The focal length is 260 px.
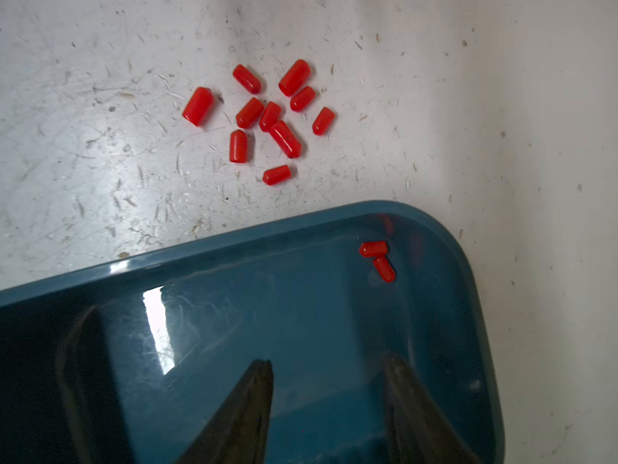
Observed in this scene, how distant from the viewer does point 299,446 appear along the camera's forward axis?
0.182 m

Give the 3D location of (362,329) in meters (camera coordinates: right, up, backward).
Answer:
(0.039, -0.065, -0.185)

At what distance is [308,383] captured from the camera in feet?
0.596

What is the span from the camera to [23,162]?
160 mm

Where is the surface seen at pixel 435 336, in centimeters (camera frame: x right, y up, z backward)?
(8.3, -6.3, -16.7)

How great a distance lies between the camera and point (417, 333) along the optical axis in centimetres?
18.3

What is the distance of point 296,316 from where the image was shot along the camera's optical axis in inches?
7.07

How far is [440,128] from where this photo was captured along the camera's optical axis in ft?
0.626

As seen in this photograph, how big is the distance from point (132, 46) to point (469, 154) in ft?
0.790

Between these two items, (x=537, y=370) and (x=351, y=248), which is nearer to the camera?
(x=351, y=248)

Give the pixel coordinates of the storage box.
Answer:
(226, 240)

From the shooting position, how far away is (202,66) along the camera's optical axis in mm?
170

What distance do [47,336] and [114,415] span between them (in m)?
0.059

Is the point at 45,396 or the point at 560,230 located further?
the point at 560,230

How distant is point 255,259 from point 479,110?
0.650 ft

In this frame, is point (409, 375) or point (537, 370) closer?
point (409, 375)

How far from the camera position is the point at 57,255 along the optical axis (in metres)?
0.163

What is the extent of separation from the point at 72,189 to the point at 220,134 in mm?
93
